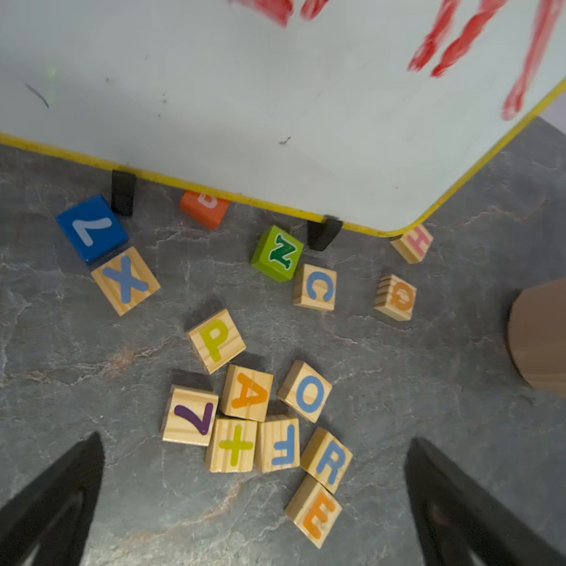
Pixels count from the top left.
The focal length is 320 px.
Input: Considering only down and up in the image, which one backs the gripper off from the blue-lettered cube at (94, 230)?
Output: down
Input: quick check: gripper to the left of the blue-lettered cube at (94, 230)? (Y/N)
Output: N
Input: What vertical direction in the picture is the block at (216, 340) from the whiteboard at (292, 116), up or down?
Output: down
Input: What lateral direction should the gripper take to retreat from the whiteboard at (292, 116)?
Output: left
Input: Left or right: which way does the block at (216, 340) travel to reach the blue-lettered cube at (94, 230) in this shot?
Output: left
